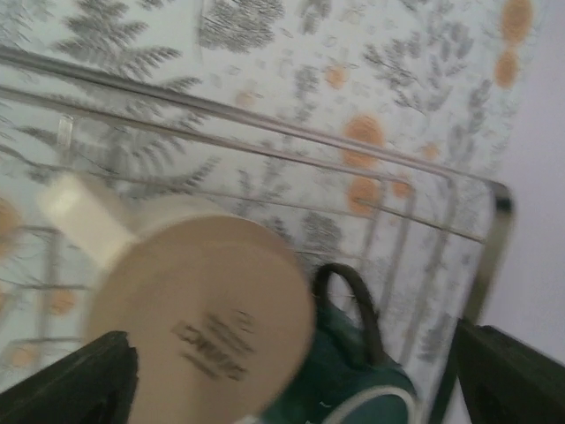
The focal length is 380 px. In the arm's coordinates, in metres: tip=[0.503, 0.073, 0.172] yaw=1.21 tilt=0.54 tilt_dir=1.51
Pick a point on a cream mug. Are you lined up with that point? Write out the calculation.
Cream mug: at (202, 309)
Going straight down, the gripper lands at: (232, 270)
Error right in the image ≈ -0.013 m
Error up in the image ≈ -0.013 m
Image right, in the arm's axes = (cos(yaw), sin(yaw)) = (cos(1.21), sin(1.21)) = (0.353, 0.936)
Image up, in the arm's axes = (-sin(yaw), cos(yaw)) = (-0.936, 0.353)
Move = error right × image right + error up × image up = -0.013 × (0.353, 0.936) + (-0.013) × (-0.936, 0.353) = (0.008, -0.017) m
Target = tip + move = (0.503, 0.073) + (0.008, -0.017) = (0.511, 0.056) m
Distance to move = √(0.008² + (-0.017)²) = 0.019 m
Lined up (within 0.02 m)? 0.019 < 0.02, so yes
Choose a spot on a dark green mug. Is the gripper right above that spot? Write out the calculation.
Dark green mug: at (342, 380)
Going straight down, the gripper lands at: (232, 270)
Error right in the image ≈ 0.052 m
Error up in the image ≈ -0.072 m
Image right, in the arm's axes = (cos(yaw), sin(yaw)) = (cos(1.21), sin(1.21)) = (0.353, 0.936)
Image up, in the arm's axes = (-sin(yaw), cos(yaw)) = (-0.936, 0.353)
Move = error right × image right + error up × image up = 0.052 × (0.353, 0.936) + (-0.072) × (-0.936, 0.353) = (0.086, 0.023) m
Target = tip + move = (0.503, 0.073) + (0.086, 0.023) = (0.589, 0.096) m
Distance to move = √(0.086² + 0.023²) = 0.089 m
Lined up (within 0.02 m)? 0.089 ≥ 0.02, so no
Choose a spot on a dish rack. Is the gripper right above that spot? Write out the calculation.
Dish rack: at (489, 257)
Going straight down, the gripper lands at: (232, 270)
Error right in the image ≈ 0.142 m
Error up in the image ≈ -0.023 m (measured parallel to the ground, though from here the point appears above the landing spot)
Image right, in the arm's axes = (cos(yaw), sin(yaw)) = (cos(1.21), sin(1.21)) = (0.353, 0.936)
Image up, in the arm's axes = (-sin(yaw), cos(yaw)) = (-0.936, 0.353)
Move = error right × image right + error up × image up = 0.142 × (0.353, 0.936) + (-0.023) × (-0.936, 0.353) = (0.072, 0.125) m
Target = tip + move = (0.503, 0.073) + (0.072, 0.125) = (0.575, 0.198) m
Distance to move = √(0.072² + 0.125²) = 0.144 m
Lined up (within 0.02 m)? 0.144 ≥ 0.02, so no
